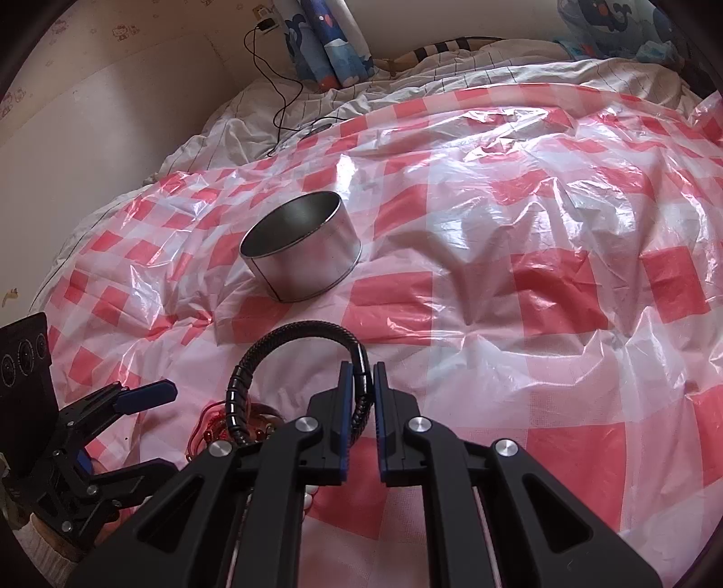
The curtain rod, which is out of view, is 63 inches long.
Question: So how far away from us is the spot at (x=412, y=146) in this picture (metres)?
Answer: Approximately 0.324m

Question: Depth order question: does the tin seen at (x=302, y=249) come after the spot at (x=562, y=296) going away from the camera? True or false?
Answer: True

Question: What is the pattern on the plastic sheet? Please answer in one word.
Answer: Checked

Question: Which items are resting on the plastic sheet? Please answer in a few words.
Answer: A round metal tin, a black ring, and some beaded or stringed items

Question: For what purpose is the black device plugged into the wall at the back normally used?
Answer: It is normally used to supply electrical power to a device through a cable.

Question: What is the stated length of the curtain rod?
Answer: 63 inches

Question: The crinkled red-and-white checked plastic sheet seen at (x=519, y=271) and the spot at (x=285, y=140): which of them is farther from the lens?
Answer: The spot at (x=285, y=140)

